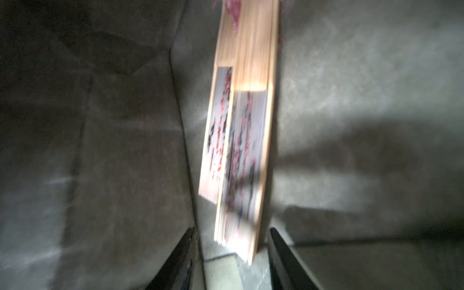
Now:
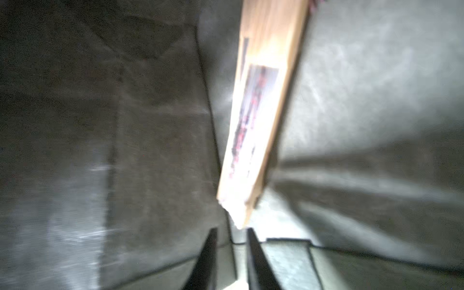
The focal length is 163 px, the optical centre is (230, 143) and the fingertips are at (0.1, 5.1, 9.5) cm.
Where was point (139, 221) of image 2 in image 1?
[102, 239]
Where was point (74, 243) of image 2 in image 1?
[17, 270]
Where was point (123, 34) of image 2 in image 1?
[94, 48]
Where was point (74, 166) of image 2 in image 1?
[26, 177]
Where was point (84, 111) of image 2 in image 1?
[44, 118]
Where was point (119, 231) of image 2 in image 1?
[78, 252]
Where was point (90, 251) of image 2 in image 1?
[39, 278]
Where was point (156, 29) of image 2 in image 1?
[129, 47]
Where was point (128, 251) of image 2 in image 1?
[88, 275]
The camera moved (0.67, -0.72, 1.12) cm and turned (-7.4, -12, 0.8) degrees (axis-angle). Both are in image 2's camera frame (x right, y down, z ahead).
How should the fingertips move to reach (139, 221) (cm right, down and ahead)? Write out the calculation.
In image 1: (102, 239)
Lens distortion: small
Without the rotation = (102, 239) rotated by (7.4, 12, -0.8) degrees = (156, 204)
Disparity in x = 156 - 139 = 17 px
Pixels from centre = 156 - 230 = -74 px
Depth = (focal length * move right - pixels from centre * move ahead) / disparity = (163 * 0.67 - (-74) * 1.12) / 17 = (109.21 - (-82.88)) / 17 = 192.09 / 17 = 11.3 cm
Right of the camera ~ -6.3 cm
Down from the camera ~ 5.0 cm
From the fingertips = (right, down, depth) - fingertips = (-6.3, 5.0, 11.3) - (0.1, 5.1, 9.5) = (-6.4, -0.1, 1.8) cm
Would closing now pinch that exact spot? no
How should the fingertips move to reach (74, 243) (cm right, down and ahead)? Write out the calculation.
In image 1: (17, 270)
Lens distortion: small
Without the rotation = (17, 270) rotated by (7.4, 12, -0.8) degrees = (102, 221)
Disparity in x = 102 - 74 = 28 px
Pixels from centre = 102 - 230 = -128 px
Depth = (focal length * move right - pixels from centre * move ahead) / disparity = (163 * 0.67 - (-128) * 1.12) / 28 = (109.21 - (-143.36)) / 28 = 252.57 / 28 = 9.0 cm
Right of the camera ~ -8.7 cm
Down from the camera ~ 5.2 cm
From the fingertips = (right, down, depth) - fingertips = (-8.7, 5.2, 9.0) - (0.1, 5.1, 9.5) = (-8.8, 0.1, -0.5) cm
Would closing now pinch that exact spot? no
